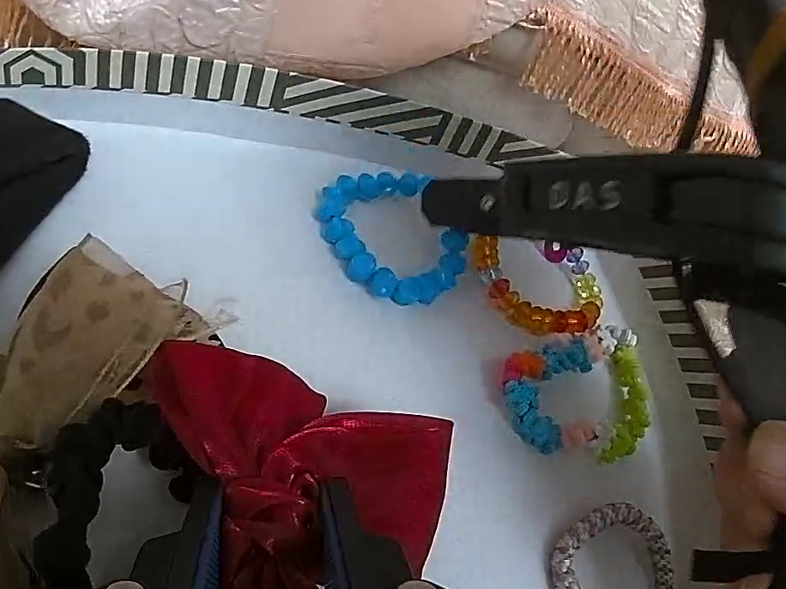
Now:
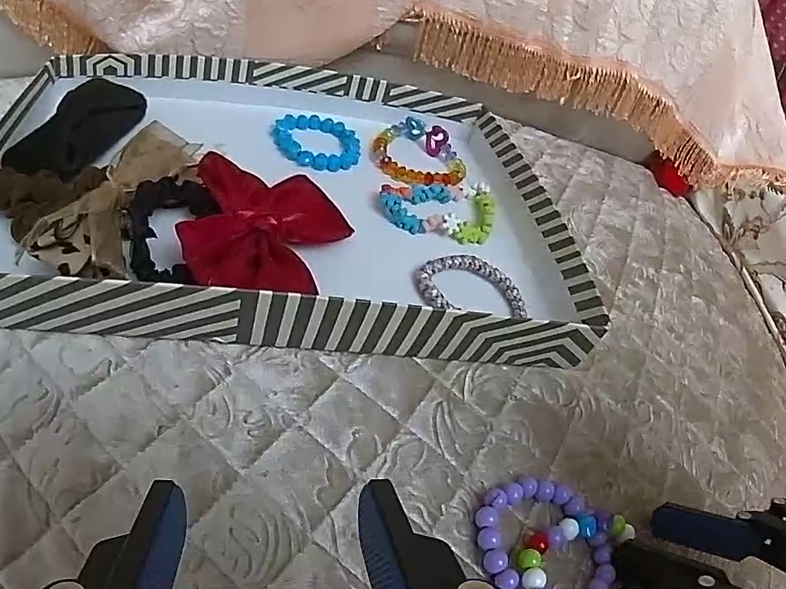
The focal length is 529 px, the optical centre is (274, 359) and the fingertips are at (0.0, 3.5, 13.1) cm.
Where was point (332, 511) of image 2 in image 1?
out of view
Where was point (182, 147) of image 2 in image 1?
[143, 298]
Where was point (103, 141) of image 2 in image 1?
out of view
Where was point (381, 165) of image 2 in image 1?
[494, 296]
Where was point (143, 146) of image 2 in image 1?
[60, 309]
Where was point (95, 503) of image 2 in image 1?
out of view
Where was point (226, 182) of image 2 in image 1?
[225, 411]
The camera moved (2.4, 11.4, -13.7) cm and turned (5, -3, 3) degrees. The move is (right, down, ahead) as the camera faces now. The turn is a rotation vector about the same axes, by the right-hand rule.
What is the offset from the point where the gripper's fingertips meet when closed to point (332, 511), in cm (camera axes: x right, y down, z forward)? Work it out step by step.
In image 1: out of view, so can't triangulate
Depth by eye ~ 19.1 cm
Right of the camera ~ 2.2 cm
Down from the camera ~ 5.7 cm
Offset = (right, down, depth) - fingertips = (2.2, 5.7, 19.1) - (0.0, 3.5, 13.1) = (2.2, 2.2, 6.0) cm
If I closed now, would that point be between the fingertips? no
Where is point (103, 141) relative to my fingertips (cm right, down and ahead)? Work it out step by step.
In image 1: out of view, so can't triangulate
Depth by eye ~ 28.3 cm
Right of the camera ~ -10.2 cm
Down from the camera ~ -13.0 cm
Offset = (right, down, depth) - fingertips = (-10.2, -13.0, 28.3) - (0.0, 3.5, 13.1) = (-10.2, -16.5, 15.2) cm
If I closed now, would that point be between the fingertips? no
